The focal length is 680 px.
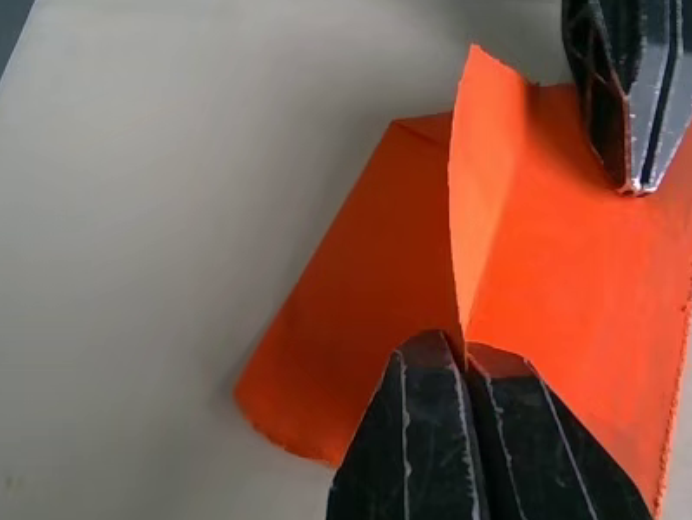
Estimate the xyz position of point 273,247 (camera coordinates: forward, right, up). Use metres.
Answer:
(0.133, -0.014, 0.002)

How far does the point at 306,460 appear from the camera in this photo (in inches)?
4.35

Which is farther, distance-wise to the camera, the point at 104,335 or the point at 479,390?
the point at 104,335

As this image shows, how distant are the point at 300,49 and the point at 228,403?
0.089m

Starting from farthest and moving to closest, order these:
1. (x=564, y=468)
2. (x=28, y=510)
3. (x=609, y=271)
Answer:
1. (x=609, y=271)
2. (x=28, y=510)
3. (x=564, y=468)

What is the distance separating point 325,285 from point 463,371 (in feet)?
0.156

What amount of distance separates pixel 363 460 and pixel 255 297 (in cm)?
6.4

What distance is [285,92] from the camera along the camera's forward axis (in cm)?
15.6

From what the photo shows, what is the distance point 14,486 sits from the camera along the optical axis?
0.346 ft

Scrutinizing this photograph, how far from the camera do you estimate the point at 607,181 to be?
5.73 inches

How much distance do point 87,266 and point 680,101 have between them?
0.121 meters

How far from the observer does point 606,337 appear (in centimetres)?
12.3

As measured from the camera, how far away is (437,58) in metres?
0.166

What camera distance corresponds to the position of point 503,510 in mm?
61

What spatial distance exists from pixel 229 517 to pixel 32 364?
4.2cm

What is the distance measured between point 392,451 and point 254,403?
0.053m

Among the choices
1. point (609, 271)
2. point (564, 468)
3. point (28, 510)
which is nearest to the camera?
point (564, 468)

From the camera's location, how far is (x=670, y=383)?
0.399 ft

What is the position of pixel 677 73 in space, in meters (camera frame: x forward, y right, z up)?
(0.135, 0.069, 0.039)

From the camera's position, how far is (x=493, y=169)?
14.0cm

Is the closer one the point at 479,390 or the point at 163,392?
the point at 479,390

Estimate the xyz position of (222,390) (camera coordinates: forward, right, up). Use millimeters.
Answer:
(116, -21, -22)

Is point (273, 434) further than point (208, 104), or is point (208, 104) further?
point (208, 104)
